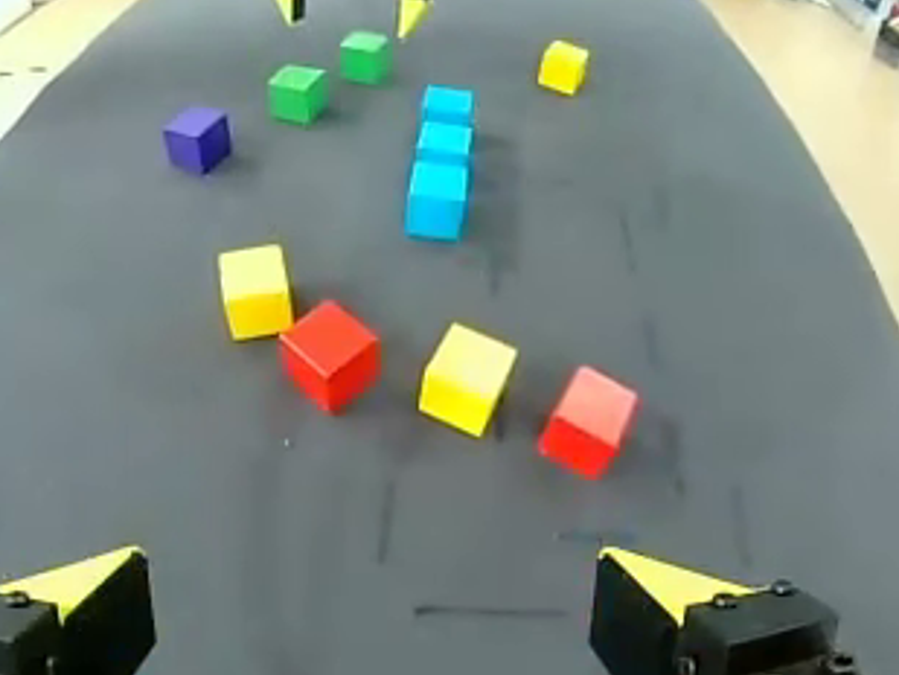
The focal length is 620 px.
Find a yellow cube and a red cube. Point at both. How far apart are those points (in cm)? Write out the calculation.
Yellow cube: at (469, 370), depth ≈ 24.7 cm
Red cube: at (586, 434), depth ≈ 23.4 cm
Gap in the image plane ≈ 5.2 cm
Depth gap = 24.7 - 23.4 = 1.3 cm
Straight-line distance = √(gap in the image plane² + depth gap²) = √(5.2² + 1.3²) = 5.4 cm
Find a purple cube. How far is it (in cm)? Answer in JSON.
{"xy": [196, 138], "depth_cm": 34.3}
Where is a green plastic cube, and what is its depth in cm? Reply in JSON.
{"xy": [301, 88], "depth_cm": 38.1}
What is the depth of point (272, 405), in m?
0.268
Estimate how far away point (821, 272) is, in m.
0.344
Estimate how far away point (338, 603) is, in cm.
21.7
